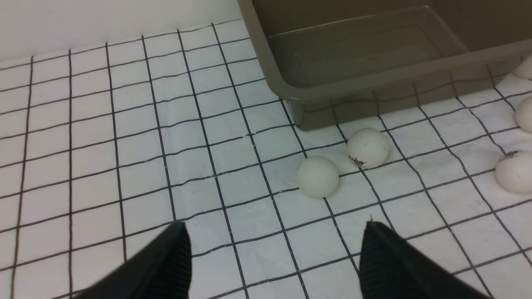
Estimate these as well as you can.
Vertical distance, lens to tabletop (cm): 32.7
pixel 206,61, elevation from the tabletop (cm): 0.0
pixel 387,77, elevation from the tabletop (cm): 9.0
